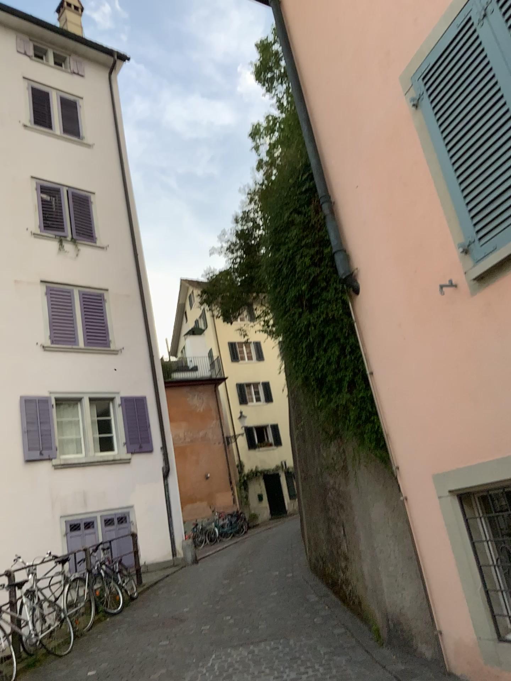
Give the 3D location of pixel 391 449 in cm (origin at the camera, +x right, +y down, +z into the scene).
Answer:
(107, 88, 454)

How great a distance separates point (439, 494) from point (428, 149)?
234 centimetres

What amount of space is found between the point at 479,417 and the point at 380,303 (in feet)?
4.27

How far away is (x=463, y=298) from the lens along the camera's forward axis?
358 centimetres

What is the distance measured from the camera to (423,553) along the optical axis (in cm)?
420

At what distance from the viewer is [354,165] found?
4.70 m

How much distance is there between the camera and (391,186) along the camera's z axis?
4215 mm

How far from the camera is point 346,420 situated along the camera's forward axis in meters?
4.93

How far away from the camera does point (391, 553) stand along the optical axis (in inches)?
183

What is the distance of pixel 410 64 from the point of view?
3.92 meters

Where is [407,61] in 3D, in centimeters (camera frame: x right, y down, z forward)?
(104, -192, 395)

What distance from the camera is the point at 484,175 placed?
132 inches

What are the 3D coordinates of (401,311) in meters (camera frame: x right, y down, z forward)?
(1.07, -0.20, 4.22)

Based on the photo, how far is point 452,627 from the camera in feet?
12.9

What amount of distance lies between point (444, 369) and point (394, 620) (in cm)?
222
